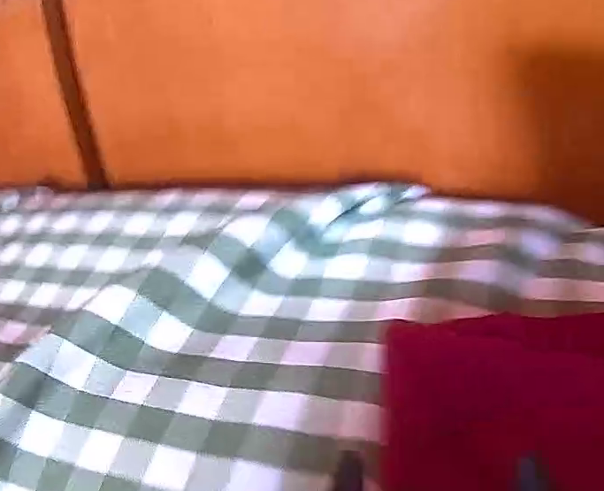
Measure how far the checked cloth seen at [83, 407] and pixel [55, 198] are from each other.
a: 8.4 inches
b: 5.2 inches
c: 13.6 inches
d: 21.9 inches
a: 8.4 inches
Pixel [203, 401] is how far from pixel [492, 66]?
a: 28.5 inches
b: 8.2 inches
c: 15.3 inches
b: 8.2 inches
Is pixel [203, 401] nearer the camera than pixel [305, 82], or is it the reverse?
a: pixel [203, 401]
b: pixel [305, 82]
a: pixel [203, 401]
